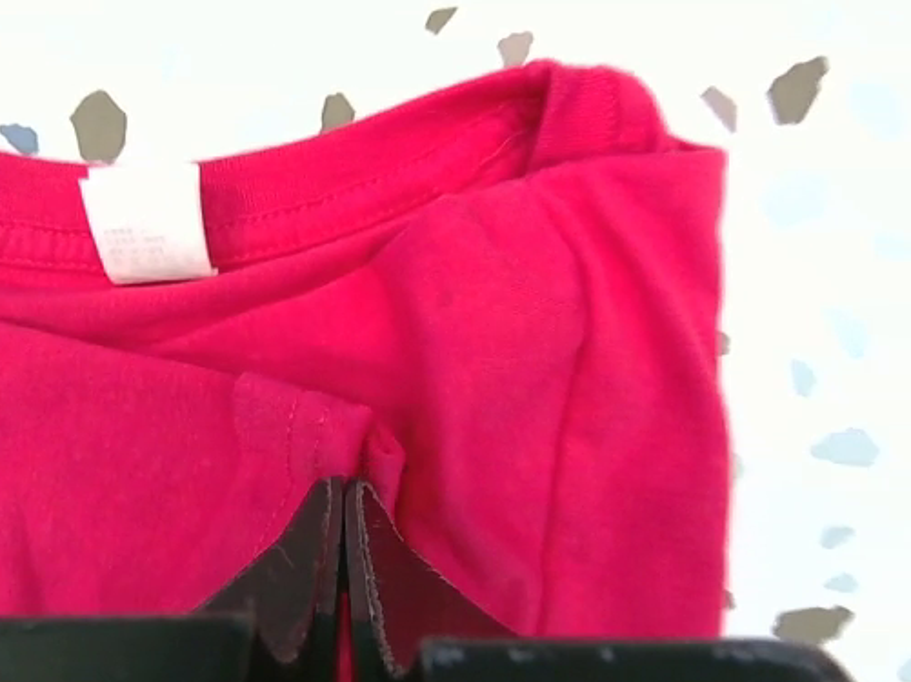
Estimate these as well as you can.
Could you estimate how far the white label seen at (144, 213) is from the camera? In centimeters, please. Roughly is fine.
It's 16 cm away.
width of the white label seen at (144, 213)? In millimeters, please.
About 25 mm across.
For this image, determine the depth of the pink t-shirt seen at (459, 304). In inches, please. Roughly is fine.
6 in.
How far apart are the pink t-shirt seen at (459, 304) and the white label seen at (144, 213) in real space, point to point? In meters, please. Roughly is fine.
~0.07 m
